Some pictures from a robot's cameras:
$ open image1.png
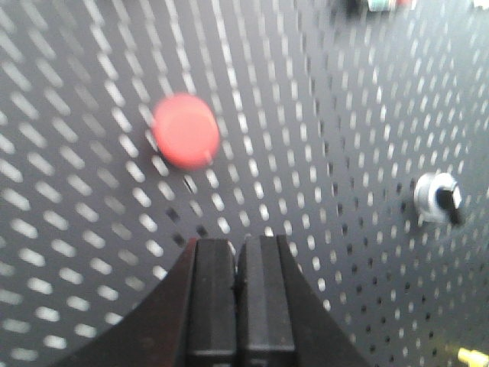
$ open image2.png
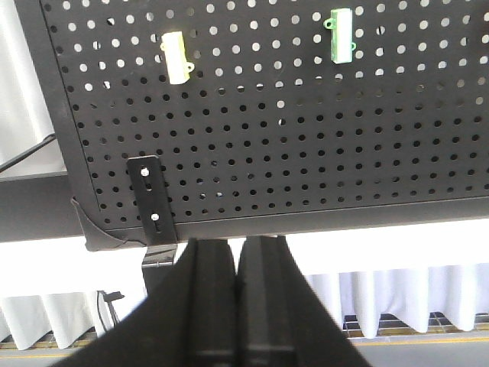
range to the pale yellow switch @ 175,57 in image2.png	294mm
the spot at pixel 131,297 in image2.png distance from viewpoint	702mm
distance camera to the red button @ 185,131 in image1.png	208mm
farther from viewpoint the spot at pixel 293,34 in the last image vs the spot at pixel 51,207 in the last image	the spot at pixel 51,207 in the last image
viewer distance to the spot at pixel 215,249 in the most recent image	102mm
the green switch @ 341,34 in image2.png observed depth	279mm
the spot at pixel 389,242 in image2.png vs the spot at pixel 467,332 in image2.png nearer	the spot at pixel 389,242 in image2.png
